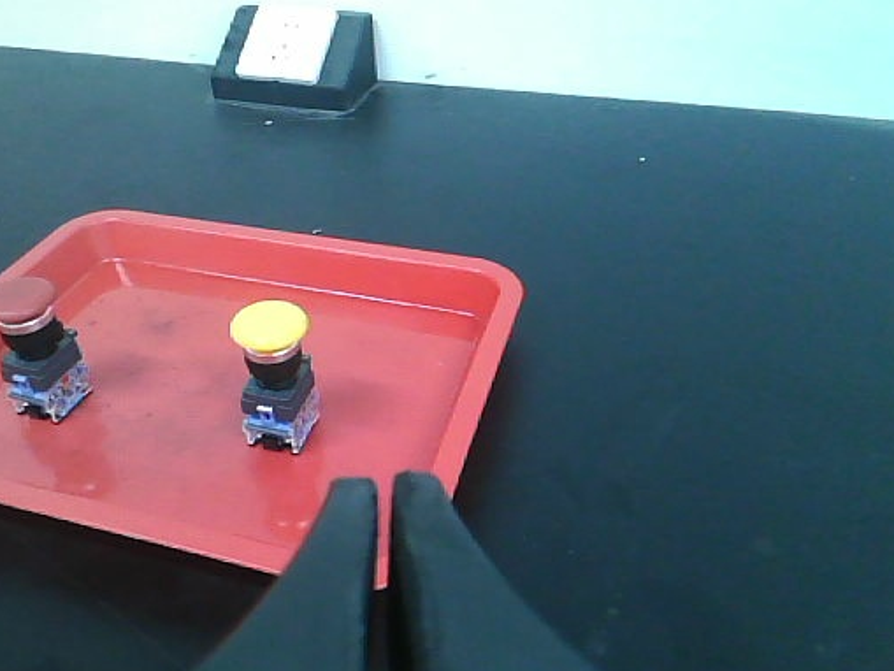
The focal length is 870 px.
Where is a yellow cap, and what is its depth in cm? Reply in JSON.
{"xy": [271, 325], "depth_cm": 43.2}
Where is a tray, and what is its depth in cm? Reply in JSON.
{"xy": [150, 464], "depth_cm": 46.2}
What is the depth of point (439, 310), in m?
0.56
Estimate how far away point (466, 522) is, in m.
0.43
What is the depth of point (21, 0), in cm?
99.6
